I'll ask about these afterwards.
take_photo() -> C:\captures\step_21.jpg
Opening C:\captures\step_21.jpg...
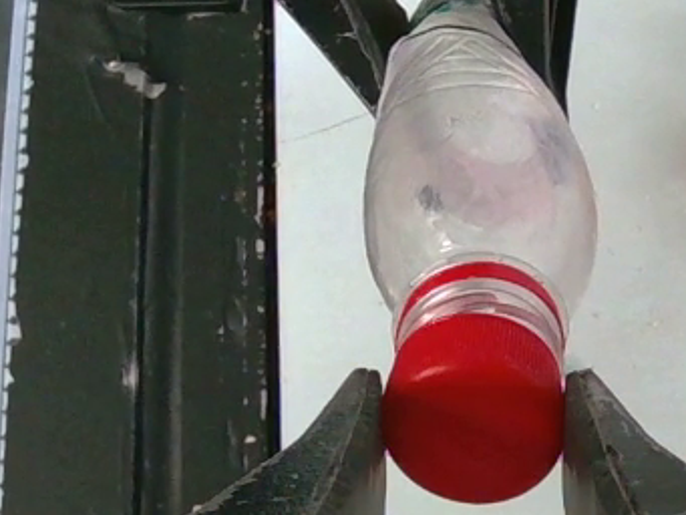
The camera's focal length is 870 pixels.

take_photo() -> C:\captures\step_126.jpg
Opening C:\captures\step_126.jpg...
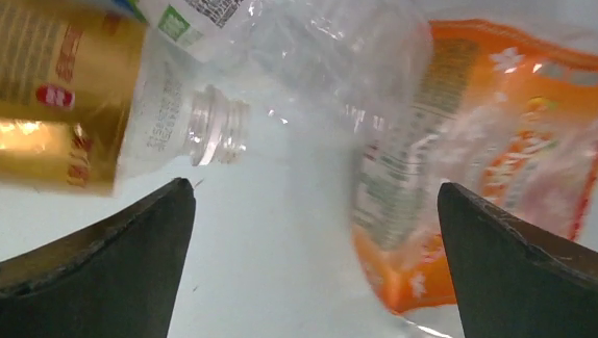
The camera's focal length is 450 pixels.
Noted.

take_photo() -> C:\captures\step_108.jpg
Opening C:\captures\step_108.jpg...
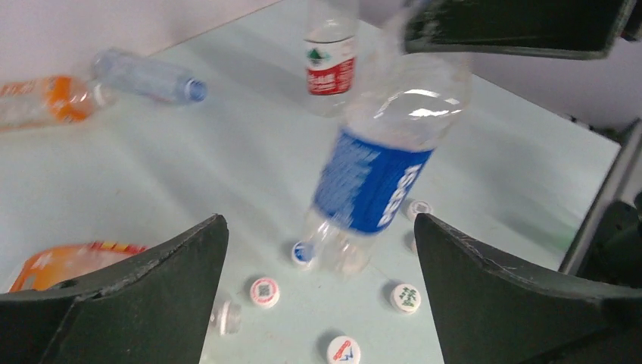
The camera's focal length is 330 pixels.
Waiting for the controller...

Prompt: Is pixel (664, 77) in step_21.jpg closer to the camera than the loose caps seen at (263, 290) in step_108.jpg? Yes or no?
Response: no

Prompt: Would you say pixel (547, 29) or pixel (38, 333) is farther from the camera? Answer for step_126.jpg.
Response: pixel (547, 29)

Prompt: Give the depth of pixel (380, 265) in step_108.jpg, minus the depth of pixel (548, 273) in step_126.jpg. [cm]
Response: 28.9

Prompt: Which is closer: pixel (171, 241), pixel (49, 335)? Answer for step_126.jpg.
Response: pixel (49, 335)

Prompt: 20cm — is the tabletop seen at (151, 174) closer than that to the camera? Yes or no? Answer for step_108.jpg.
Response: no

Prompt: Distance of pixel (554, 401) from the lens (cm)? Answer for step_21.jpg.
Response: 13.1

